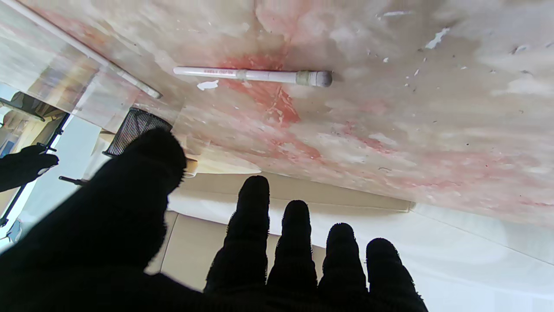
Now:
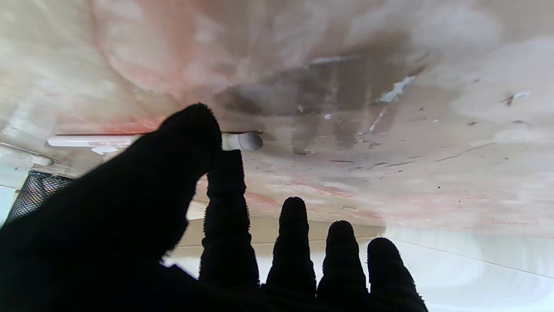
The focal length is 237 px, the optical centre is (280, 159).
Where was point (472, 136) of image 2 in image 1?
[492, 85]
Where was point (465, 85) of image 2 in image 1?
[482, 37]
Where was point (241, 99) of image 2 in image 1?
[329, 41]
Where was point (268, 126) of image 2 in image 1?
[340, 67]
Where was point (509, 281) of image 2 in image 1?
[529, 267]
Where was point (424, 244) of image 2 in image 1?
[450, 223]
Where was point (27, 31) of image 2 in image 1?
out of view
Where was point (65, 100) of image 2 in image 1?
[206, 37]
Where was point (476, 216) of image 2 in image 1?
[503, 190]
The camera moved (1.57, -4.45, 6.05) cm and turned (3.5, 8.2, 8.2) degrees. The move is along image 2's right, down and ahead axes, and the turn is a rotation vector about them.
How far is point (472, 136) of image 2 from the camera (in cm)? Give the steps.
Same point in image 1: (492, 85)
Lens distortion: small
Without the rotation = (492, 85) rotated by (-3.5, -8.2, -8.2) degrees = (425, 84)
Parallax in y = 84 - 136 = -52 px
Pixels from centre = 84 - 159 = -75 px
Depth = (focal length × move down - pixels from centre × move ahead) / parallax = (237 × (-4.45) - (-75) × 6.05) / (-52) = (-1054.65 - (-453.75)) / (-52) = -600.9 / (-52) = 11.6 cm
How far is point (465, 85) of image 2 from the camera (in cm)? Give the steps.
Same point in image 1: (482, 37)
Lens distortion: small
Without the rotation = (482, 37) rotated by (-3.5, -8.2, -8.2) degrees = (409, 43)
Parallax in x = 409 - 465 = -56 px
Pixels from centre = 409 - 280 = 129 px
Depth = (focal length × move right - pixels from centre × move ahead) / parallax = (237 × 1.57 - 129 × 6.05) / (-56) = (372.09 - 780.45) / (-56) = -408.36 / (-56) = 7.3 cm
